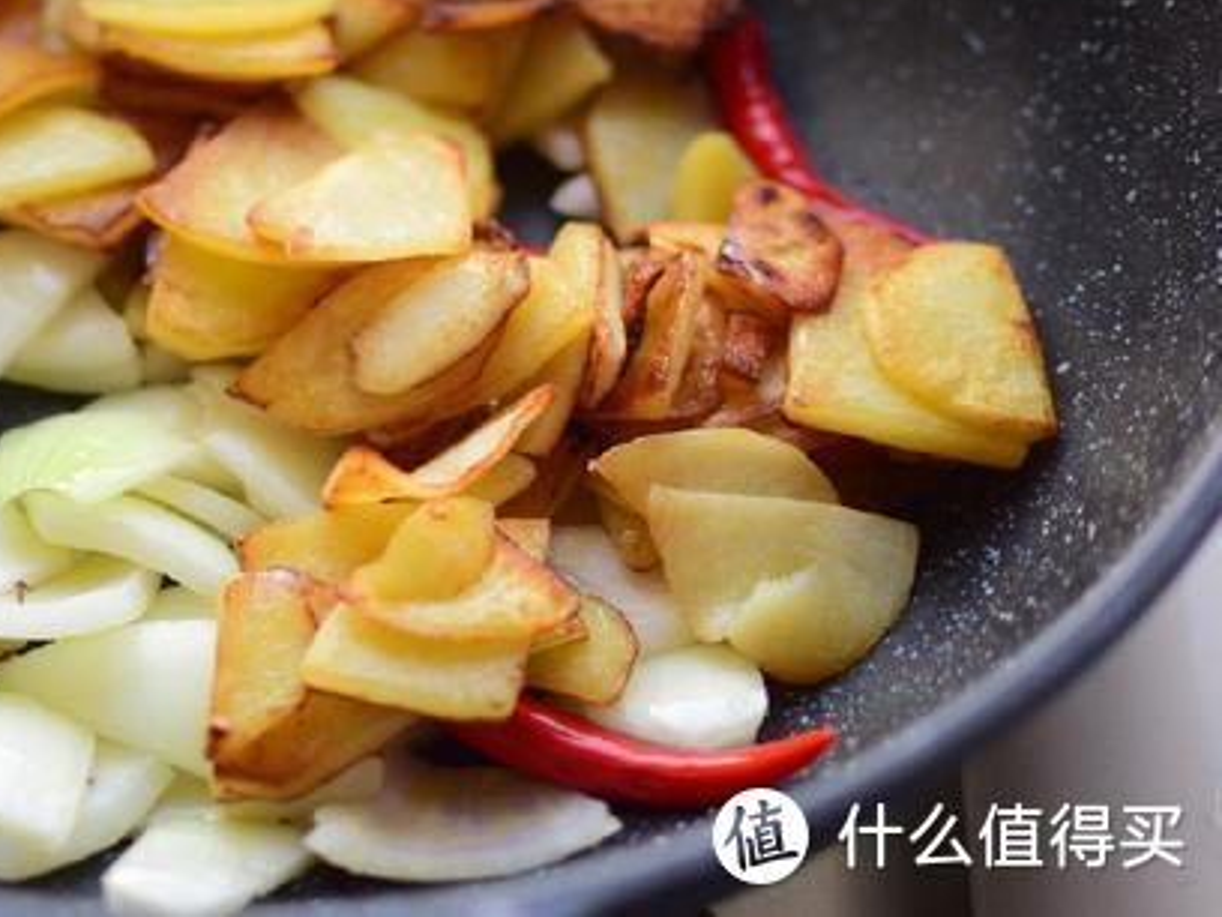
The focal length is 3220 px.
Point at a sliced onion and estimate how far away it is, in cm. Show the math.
Location: (456, 825)
Endpoints: (306, 834), (615, 816)
Size in pixels = √((615 − 306)² + (834 − 816)²) = 310 px
True size ≈ 4.5 cm
Distance from the camera = focal length × true size ÷ size in pixels = 3220 × 4.5 ÷ 310 = 46.7 cm
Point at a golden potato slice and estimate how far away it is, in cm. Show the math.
Location: (783, 576)
Endpoints: (657, 543), (903, 606)
Size in pixels = √((903 − 657)² + (606 − 543)²) = 254 px
True size ≈ 3.9 cm
Distance from the camera = focal length × true size ÷ size in pixels = 3220 × 3.9 ÷ 254 = 49.4 cm
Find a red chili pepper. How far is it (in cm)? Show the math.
Location: (633, 759)
Endpoints: (453, 735), (816, 759)
Size in pixels = √((816 − 453)² + (759 − 735)²) = 364 px
True size ≈ 5.3 cm
Distance from the camera = focal length × true size ÷ size in pixels = 3220 × 5.3 ÷ 364 = 46.9 cm
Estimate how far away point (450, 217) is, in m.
0.516
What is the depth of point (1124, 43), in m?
0.542
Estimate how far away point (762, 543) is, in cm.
49.3
